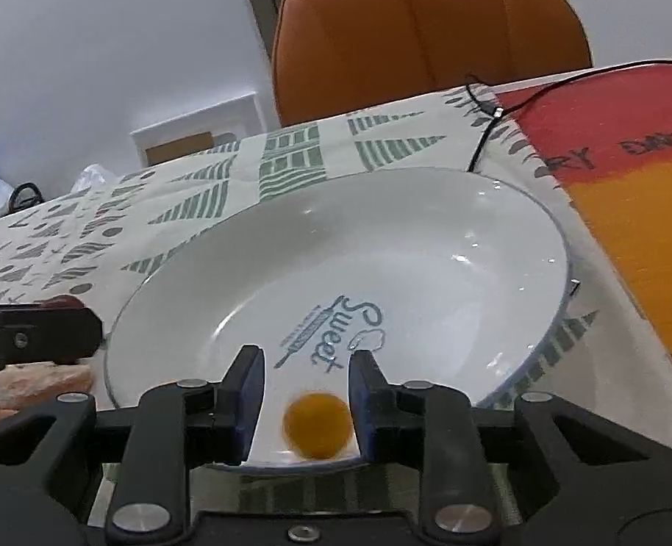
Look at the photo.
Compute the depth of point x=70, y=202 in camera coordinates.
577 mm
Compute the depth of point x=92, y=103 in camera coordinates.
1693 mm
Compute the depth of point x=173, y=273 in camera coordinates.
284 mm
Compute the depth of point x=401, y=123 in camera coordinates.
473 mm
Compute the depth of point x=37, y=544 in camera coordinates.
48 mm
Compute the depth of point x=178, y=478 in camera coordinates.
66 mm
